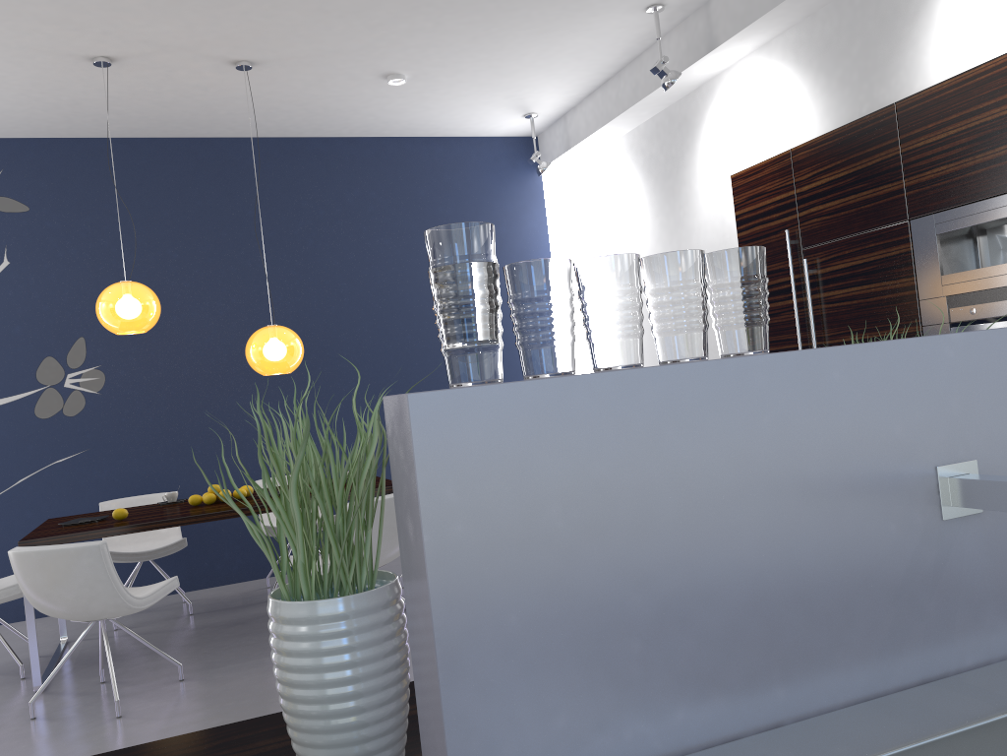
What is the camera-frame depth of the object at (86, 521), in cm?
503.0
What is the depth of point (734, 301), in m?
0.95
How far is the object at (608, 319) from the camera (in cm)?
93.1
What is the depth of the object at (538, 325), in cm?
90.2
